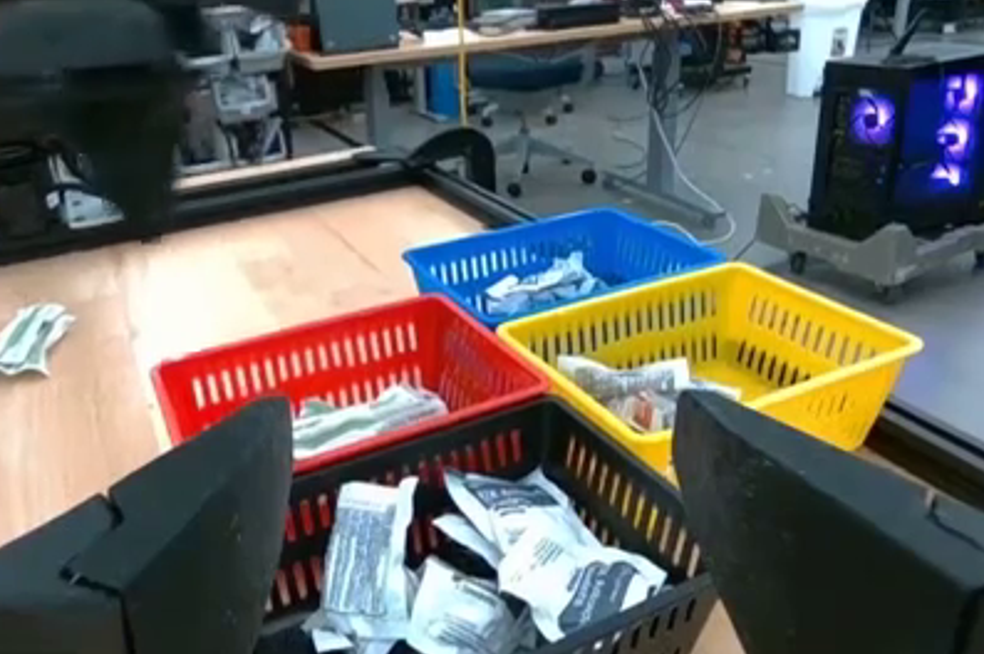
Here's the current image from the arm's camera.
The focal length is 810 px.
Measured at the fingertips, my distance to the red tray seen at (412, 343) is thirty-one centimetres.
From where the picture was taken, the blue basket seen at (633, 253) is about fifty centimetres away.
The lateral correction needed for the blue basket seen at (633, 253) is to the right.
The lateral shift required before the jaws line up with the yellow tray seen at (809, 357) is nineteen centimetres right.
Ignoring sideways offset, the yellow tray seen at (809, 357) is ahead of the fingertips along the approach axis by twenty-six centimetres.
